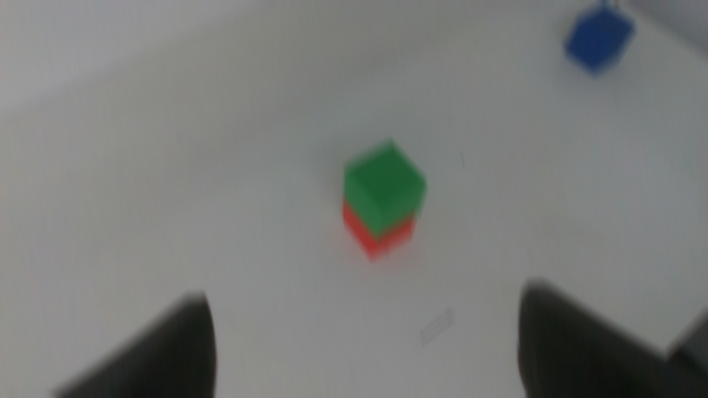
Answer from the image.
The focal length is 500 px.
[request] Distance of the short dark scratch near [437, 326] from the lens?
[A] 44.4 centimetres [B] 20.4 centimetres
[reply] A
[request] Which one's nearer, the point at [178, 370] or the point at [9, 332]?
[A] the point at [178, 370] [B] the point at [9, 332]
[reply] A
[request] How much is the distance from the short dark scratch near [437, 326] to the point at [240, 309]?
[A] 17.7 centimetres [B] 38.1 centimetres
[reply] A
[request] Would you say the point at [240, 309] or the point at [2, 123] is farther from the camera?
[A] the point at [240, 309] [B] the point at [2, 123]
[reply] B
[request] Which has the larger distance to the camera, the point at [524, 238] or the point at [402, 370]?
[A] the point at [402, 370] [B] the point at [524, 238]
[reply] B
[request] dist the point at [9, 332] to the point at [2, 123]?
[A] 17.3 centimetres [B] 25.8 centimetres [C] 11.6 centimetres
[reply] B
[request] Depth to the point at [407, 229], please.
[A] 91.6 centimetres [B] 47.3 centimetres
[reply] B
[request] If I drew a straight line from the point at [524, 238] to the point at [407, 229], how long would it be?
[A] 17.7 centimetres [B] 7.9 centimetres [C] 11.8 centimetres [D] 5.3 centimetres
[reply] C
